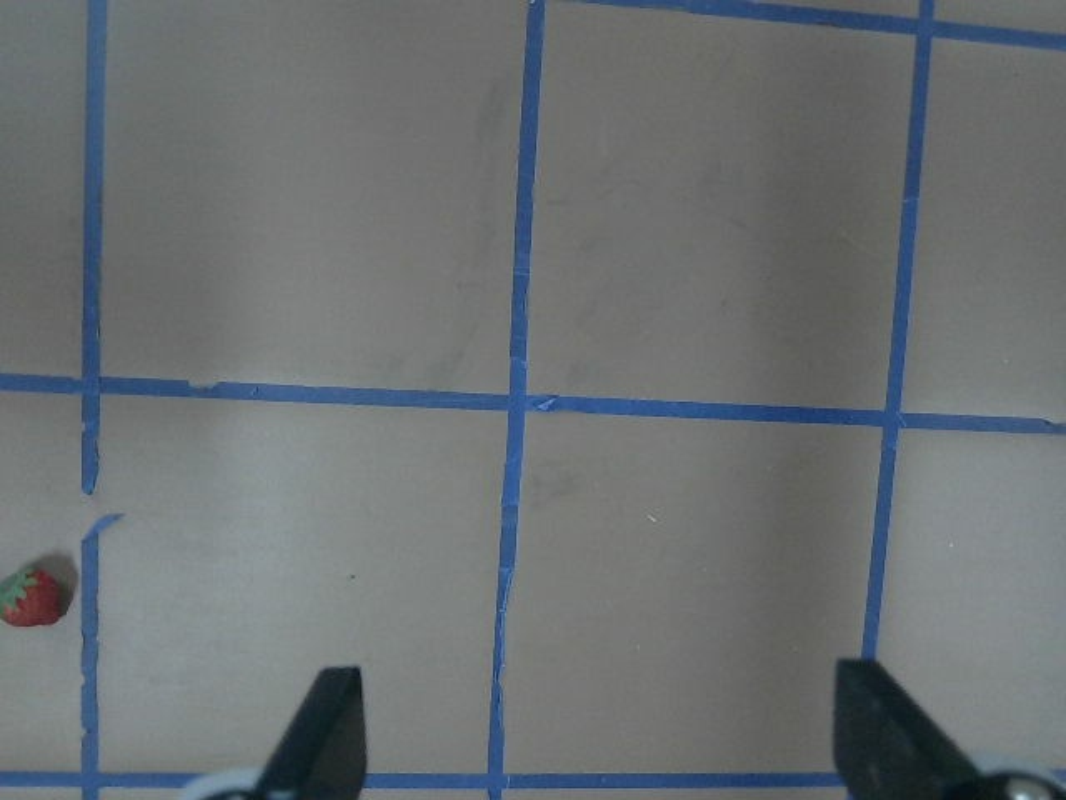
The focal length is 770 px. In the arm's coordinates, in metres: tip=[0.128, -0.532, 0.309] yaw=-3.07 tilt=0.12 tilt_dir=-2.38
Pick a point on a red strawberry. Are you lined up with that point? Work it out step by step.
Red strawberry: pixel (30, 590)
Going straight down, the gripper lands at: (512, 486)
Error right in the image: about -0.270 m
Error up in the image: about -0.047 m
Image right, in the arm's axes = (cos(yaw), sin(yaw)) = (cos(-3.07), sin(-3.07)) = (-0.997, -0.072)
Image up, in the arm's axes = (-sin(yaw), cos(yaw)) = (0.072, -0.997)
Move = error right * image right + error up * image up = -0.270 * (-0.997, -0.072) + (-0.047) * (0.072, -0.997) = (0.266, 0.066) m
New position = tip + move = (0.128, -0.532) + (0.266, 0.066) = (0.394, -0.466) m
Distance to move = sqrt(0.266^2 + 0.066^2) = 0.274 m
Lined up (within 0.02 m)? 0.274 >= 0.02, so no
